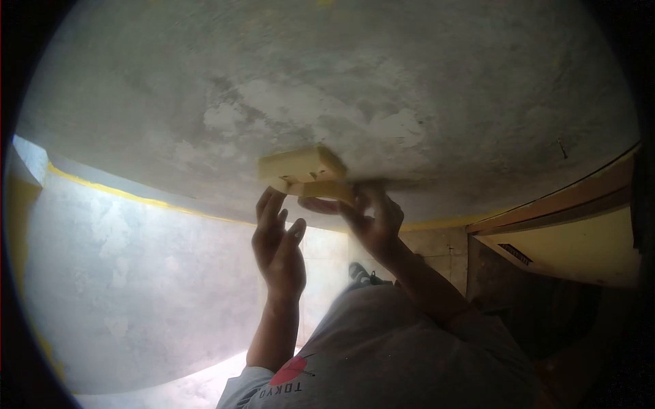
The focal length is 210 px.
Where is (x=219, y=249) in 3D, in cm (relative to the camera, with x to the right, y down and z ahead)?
(-77.4, 34.3, 132.7)

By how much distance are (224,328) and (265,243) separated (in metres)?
1.532

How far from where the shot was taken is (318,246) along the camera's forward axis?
1.690 meters

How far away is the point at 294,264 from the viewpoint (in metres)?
0.259

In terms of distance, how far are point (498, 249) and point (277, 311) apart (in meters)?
1.434

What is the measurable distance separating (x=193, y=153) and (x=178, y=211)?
112.3 cm

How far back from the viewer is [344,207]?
0.306 m

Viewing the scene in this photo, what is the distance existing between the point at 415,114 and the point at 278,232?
8.95 inches

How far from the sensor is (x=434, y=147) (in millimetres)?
184

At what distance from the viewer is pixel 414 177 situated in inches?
10.72

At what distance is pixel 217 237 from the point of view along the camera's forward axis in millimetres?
1314

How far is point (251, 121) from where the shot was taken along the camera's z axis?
0.143m

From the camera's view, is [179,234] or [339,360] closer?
[339,360]

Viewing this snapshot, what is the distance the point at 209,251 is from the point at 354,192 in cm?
131.4

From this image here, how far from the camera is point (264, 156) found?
8.22 inches

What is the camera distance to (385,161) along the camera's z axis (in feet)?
0.740

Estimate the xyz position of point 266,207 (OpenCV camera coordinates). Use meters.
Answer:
(-0.082, 0.009, 0.275)

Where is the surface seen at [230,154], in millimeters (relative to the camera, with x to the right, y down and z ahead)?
(-104, -50, 204)

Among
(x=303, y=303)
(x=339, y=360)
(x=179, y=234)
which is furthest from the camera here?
(x=303, y=303)

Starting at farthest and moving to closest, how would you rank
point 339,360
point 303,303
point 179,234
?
1. point 303,303
2. point 179,234
3. point 339,360

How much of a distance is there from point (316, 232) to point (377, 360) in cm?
150.2

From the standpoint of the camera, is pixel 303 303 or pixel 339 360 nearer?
pixel 339 360
